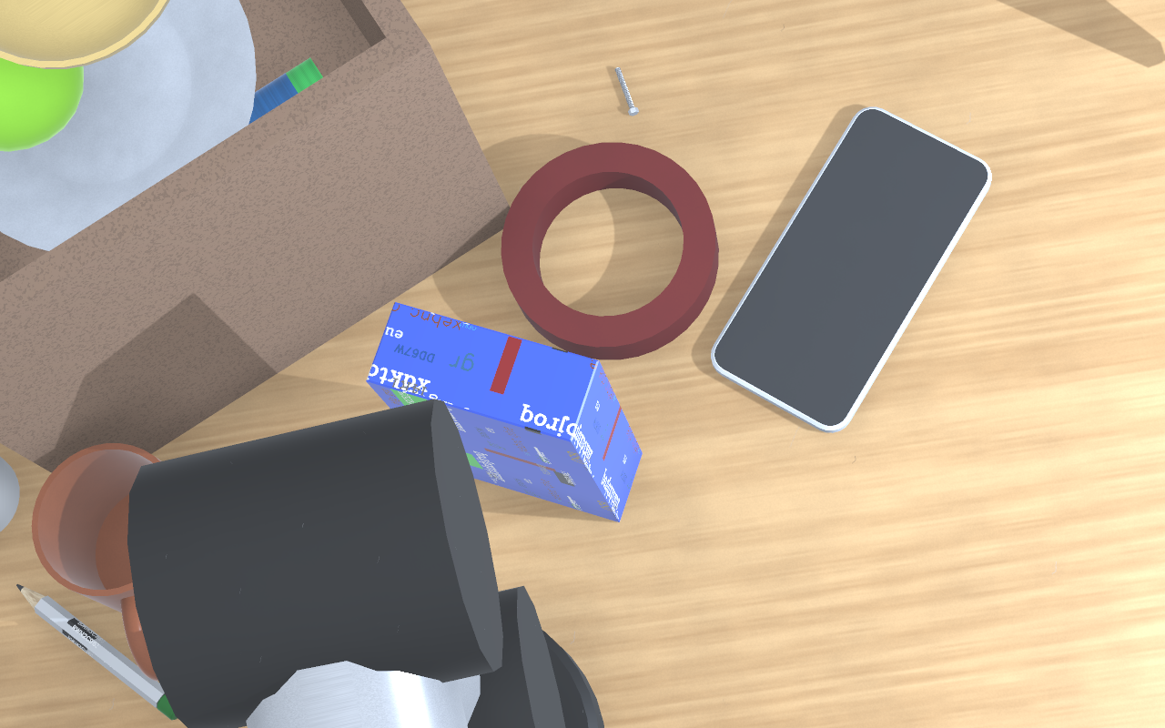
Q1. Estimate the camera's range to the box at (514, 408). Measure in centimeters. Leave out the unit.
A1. 87.1

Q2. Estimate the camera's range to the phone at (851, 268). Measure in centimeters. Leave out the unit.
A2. 103.8

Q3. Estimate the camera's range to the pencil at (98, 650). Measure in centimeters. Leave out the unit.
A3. 103.6

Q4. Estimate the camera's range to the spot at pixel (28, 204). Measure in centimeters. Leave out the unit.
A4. 102.7

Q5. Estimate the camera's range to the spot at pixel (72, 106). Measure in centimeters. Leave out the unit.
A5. 99.7

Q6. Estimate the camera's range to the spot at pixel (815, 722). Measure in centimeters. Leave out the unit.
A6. 99.0

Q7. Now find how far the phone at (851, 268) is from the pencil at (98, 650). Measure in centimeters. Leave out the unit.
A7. 41.8

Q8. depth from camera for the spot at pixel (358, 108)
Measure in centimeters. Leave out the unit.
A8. 88.0

